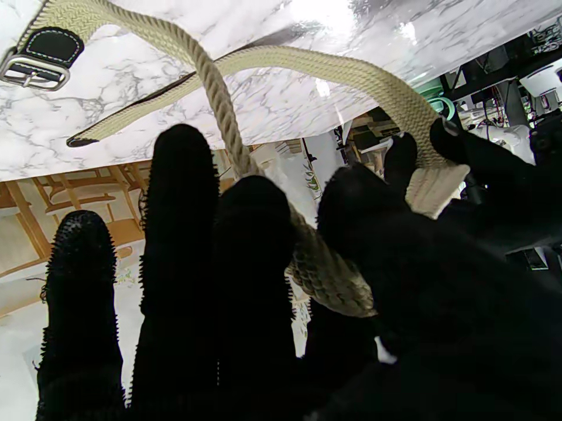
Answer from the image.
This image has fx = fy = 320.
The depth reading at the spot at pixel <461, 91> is 88.6 cm.
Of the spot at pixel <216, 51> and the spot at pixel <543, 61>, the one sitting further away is the spot at pixel <543, 61>.
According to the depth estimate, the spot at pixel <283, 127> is 71.2 cm from the camera.
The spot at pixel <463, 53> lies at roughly 65.4 cm from the camera.
